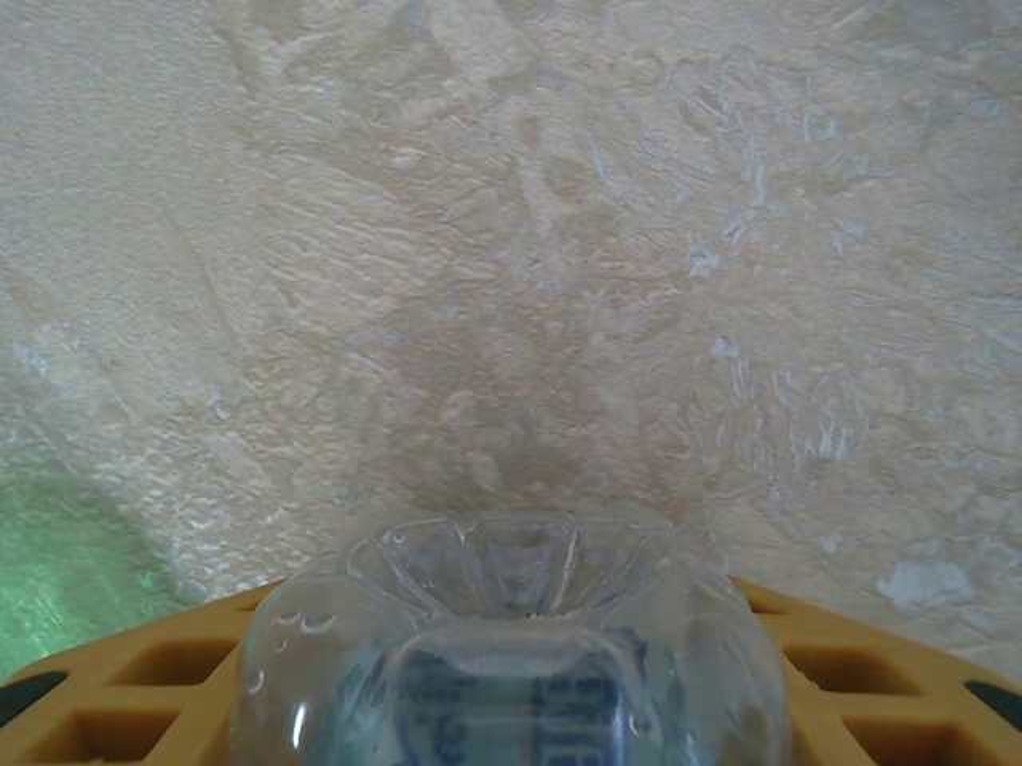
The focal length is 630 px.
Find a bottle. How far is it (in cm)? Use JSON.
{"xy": [467, 639], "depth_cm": 6.3}
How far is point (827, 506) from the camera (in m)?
0.11
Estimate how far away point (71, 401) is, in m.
0.11
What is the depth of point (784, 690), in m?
0.06
